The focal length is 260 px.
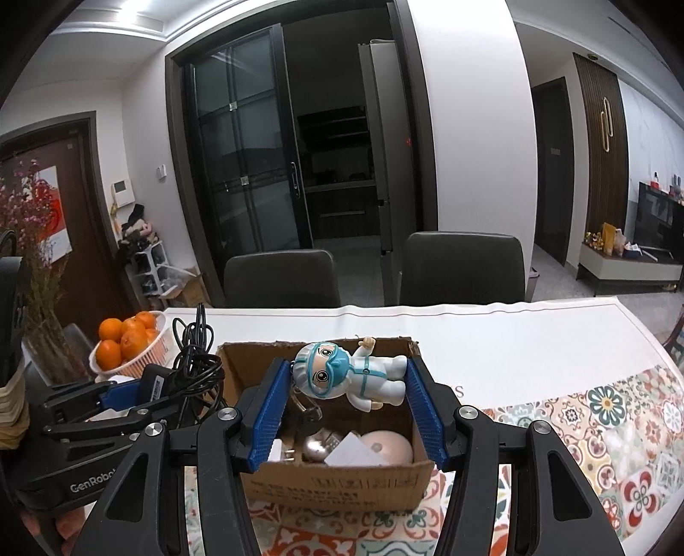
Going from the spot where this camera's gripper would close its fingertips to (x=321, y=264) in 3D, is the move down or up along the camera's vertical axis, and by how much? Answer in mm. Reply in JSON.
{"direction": "up", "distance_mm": 116}

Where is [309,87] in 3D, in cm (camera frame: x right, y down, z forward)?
(-45.2, -258.8, 252.3)

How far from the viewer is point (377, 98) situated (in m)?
1.19

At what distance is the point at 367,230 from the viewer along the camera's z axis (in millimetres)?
3282

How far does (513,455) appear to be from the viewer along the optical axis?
2.41 inches

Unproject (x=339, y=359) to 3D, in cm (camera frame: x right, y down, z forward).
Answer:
(-0.3, 2.8, 11.0)

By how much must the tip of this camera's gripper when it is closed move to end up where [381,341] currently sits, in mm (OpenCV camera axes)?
(37, 13, 146)

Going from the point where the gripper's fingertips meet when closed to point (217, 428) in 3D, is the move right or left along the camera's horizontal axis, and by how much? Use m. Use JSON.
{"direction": "left", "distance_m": 0.040}

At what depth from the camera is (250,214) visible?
1.54 metres

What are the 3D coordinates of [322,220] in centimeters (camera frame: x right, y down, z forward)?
(-29.7, -96.6, 331.6)

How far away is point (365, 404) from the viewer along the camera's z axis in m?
0.11

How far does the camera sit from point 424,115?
1013 millimetres

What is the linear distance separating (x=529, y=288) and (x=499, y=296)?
1288mm

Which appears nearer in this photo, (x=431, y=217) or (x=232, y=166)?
(x=431, y=217)

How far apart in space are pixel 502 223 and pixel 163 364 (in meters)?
1.55

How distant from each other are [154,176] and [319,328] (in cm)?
176.5

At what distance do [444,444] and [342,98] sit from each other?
351.7 centimetres

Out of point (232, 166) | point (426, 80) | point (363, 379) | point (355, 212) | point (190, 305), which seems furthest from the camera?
point (355, 212)

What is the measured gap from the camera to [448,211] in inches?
48.66

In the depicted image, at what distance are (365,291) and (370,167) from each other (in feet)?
5.96

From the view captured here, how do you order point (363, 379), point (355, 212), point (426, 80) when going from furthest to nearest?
point (355, 212) → point (426, 80) → point (363, 379)

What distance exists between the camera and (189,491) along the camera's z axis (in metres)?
0.24

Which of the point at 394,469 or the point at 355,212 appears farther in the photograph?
the point at 355,212

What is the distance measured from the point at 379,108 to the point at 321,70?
2121 millimetres

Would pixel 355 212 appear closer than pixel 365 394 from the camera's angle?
No

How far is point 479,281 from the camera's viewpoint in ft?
2.27

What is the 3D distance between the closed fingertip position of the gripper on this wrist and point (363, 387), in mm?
23
